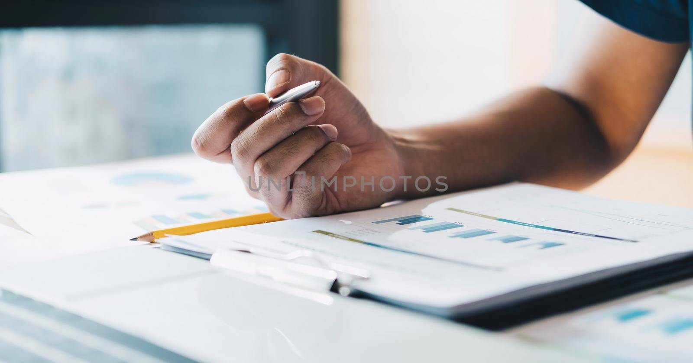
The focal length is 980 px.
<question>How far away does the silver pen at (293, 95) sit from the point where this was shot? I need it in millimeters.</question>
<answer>536 millimeters</answer>
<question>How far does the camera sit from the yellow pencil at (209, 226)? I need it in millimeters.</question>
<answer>526 millimeters</answer>
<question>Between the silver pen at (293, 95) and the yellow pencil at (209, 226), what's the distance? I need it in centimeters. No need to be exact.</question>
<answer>8 centimeters</answer>
